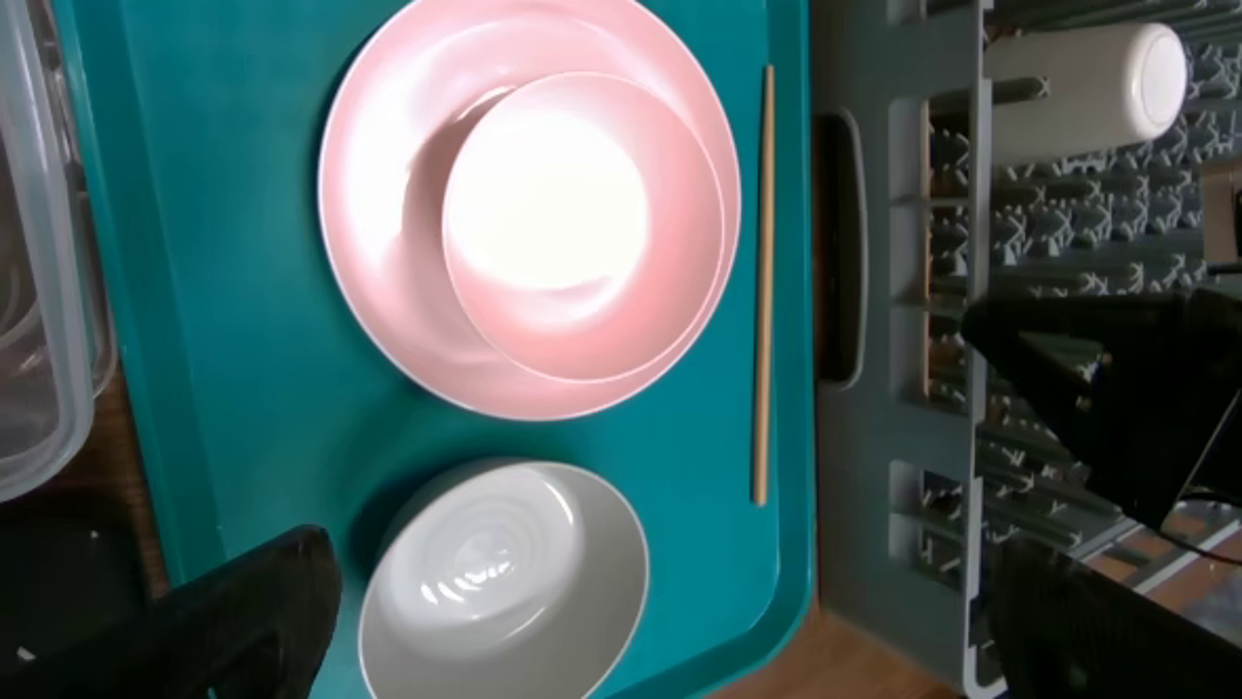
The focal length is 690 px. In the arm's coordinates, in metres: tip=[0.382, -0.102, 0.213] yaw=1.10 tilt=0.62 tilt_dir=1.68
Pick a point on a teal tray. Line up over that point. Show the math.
Teal tray: pixel (217, 28)
Where the gripper would land: (401, 348)
Error right in the image ≈ -0.054 m
Error up in the image ≈ 0.115 m
Image right, in the arm's axes = (cos(yaw), sin(yaw)) = (cos(1.10), sin(1.10)) = (0.454, 0.891)
Image up, in the arm's axes = (-sin(yaw), cos(yaw)) = (-0.891, 0.454)
Move = error right × image right + error up × image up = -0.054 × (0.454, 0.891) + 0.115 × (-0.891, 0.454) = (-0.127, 0.004) m
Goal = tip + move = (0.382, -0.102) + (-0.127, 0.004) = (0.255, -0.098) m
Length of the move = √((-0.127)² + 0.004²) = 0.127 m
Lined up to begin with (within 0.02 m)? 0.127 ≥ 0.02, so no
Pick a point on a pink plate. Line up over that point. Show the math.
Pink plate: pixel (512, 26)
Where the gripper would land: (401, 348)
Error right in the image ≈ 0.049 m
Error up in the image ≈ 0.129 m
Image right, in the arm's axes = (cos(yaw), sin(yaw)) = (cos(1.10), sin(1.10)) = (0.454, 0.891)
Image up, in the arm's axes = (-sin(yaw), cos(yaw)) = (-0.891, 0.454)
Move = error right × image right + error up × image up = 0.049 × (0.454, 0.891) + 0.129 × (-0.891, 0.454) = (-0.093, 0.102) m
Goal = tip + move = (0.382, -0.102) + (-0.093, 0.102) = (0.289, 0.000) m
Length of the move = √((-0.093)² + 0.102²) = 0.138 m
Lined up to begin with (within 0.02 m)? 0.138 ≥ 0.02, so no
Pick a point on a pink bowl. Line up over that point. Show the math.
Pink bowl: pixel (584, 238)
Where the gripper would land: (401, 348)
Error right in the image ≈ 0.083 m
Error up in the image ≈ 0.042 m
Image right, in the arm's axes = (cos(yaw), sin(yaw)) = (cos(1.10), sin(1.10)) = (0.454, 0.891)
Image up, in the arm's axes = (-sin(yaw), cos(yaw)) = (-0.891, 0.454)
Move = error right × image right + error up × image up = 0.083 × (0.454, 0.891) + 0.042 × (-0.891, 0.454) = (0.000, 0.093) m
Goal = tip + move = (0.382, -0.102) + (0.000, 0.093) = (0.382, -0.009) m
Length of the move = √(0.000² + 0.093²) = 0.093 m
Lined up to begin with (within 0.02 m)? 0.093 ≥ 0.02, so no
